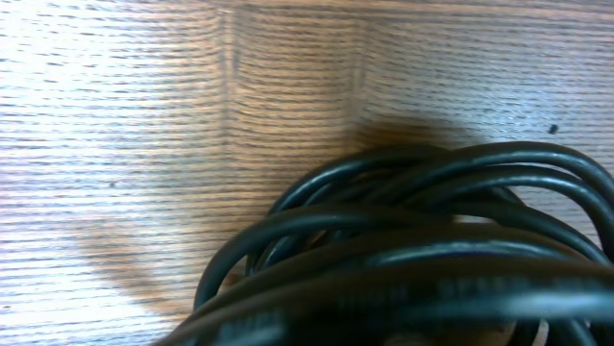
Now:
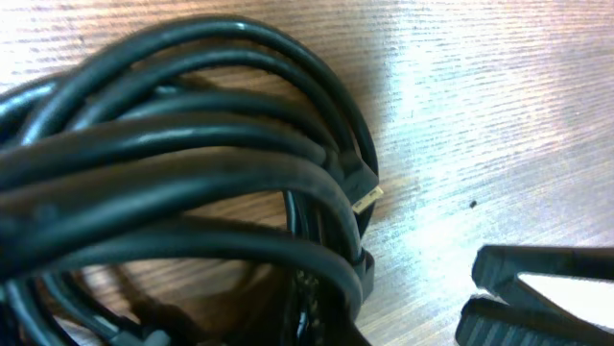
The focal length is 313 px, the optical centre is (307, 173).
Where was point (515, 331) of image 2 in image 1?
out of view
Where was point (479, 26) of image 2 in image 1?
out of view
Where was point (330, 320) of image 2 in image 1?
on the gripper
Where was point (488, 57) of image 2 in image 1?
out of view
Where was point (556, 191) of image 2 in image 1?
out of view
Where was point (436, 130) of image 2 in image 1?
out of view
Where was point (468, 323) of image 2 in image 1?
moved
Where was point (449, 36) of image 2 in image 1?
out of view
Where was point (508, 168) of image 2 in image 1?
out of view
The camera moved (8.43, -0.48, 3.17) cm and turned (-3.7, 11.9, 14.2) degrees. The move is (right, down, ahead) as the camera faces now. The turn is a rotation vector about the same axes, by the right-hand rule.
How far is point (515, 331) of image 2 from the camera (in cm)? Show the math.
Same point in image 1: out of view, so can't triangulate
Depth ≈ 8.7 cm
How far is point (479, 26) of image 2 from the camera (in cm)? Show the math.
Same point in image 1: out of view, so can't triangulate
Depth ≈ 13.1 cm
